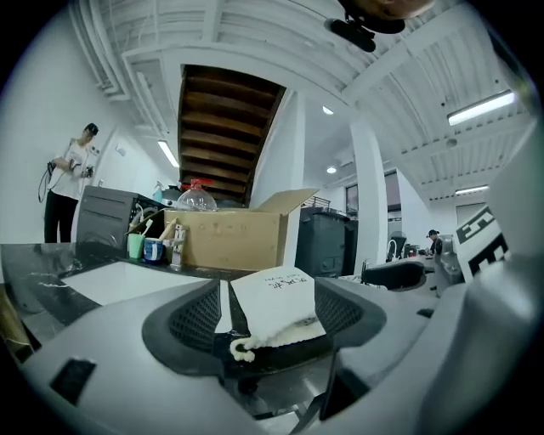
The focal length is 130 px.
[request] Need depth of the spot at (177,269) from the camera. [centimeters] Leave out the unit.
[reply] 41.2
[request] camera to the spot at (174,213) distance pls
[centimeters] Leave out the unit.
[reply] 48.1
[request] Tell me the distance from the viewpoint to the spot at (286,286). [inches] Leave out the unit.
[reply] 10.5
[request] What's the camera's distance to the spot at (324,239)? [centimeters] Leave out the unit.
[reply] 105.8
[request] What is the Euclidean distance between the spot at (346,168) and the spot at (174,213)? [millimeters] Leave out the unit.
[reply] 6355
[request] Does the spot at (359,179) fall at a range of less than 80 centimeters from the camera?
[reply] no
